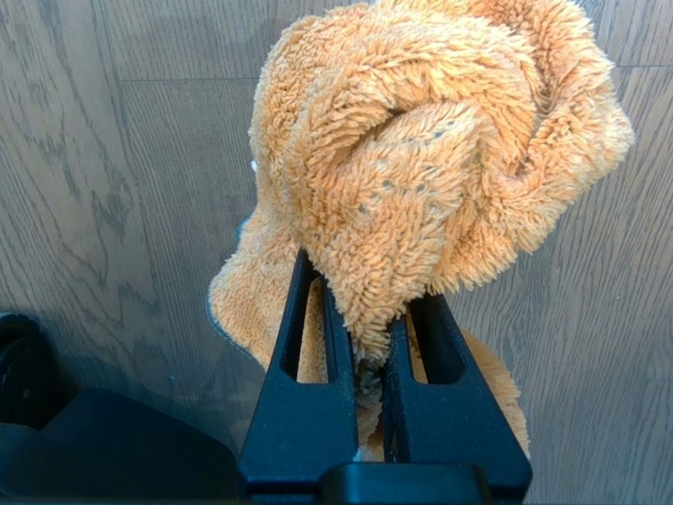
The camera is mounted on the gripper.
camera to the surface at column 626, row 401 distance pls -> 51.9 cm
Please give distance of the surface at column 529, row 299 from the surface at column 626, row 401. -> 17.6 cm
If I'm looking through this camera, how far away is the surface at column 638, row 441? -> 54.3 cm
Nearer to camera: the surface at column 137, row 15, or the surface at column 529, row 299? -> the surface at column 137, row 15
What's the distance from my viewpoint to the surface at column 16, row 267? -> 45.0 cm
